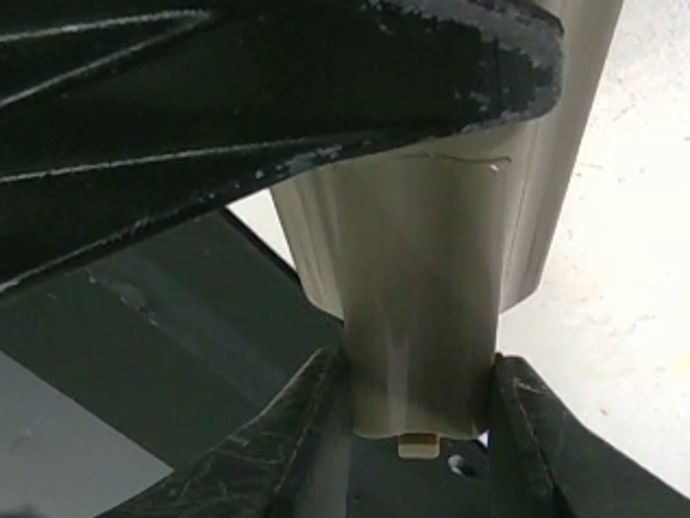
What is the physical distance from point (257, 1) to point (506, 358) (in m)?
0.08

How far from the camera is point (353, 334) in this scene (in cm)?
13.2

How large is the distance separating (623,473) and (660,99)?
0.20m

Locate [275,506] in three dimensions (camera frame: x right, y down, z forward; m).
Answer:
(-0.006, 0.023, 0.080)

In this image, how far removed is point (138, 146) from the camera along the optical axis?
95mm

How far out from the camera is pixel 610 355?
13.31 inches

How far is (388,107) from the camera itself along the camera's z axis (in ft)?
0.29

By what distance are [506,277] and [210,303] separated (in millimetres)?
230

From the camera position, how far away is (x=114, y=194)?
0.10 meters

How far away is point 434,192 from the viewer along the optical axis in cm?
11.4

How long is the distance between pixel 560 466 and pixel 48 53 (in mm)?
63

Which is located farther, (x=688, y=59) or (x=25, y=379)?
(x=25, y=379)

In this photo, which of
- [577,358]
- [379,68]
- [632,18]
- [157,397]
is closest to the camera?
[379,68]

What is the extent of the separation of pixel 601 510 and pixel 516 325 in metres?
0.26

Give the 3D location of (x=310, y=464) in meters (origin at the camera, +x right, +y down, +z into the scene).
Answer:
(-0.004, 0.022, 0.093)

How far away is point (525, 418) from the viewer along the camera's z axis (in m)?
0.10

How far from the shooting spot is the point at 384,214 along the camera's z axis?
11.6 cm

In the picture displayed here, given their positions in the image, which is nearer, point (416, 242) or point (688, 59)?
point (416, 242)

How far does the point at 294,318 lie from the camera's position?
348mm

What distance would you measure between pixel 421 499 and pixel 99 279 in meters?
0.19

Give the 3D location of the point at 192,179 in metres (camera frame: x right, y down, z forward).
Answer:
(-0.016, -0.009, 0.096)

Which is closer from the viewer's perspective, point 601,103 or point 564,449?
point 564,449

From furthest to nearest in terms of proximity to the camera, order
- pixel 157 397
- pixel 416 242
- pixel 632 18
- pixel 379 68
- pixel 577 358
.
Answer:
pixel 157 397 > pixel 577 358 > pixel 632 18 > pixel 416 242 > pixel 379 68
